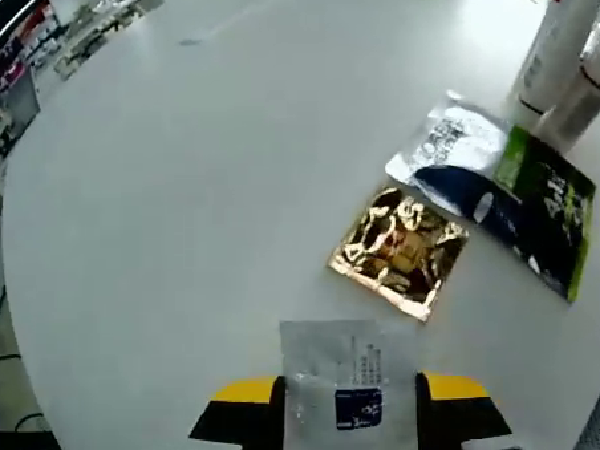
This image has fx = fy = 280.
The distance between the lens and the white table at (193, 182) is 18.2 centimeters.
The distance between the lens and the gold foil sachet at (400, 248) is 15.7 centimeters.
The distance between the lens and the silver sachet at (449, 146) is 17.9 centimeters.
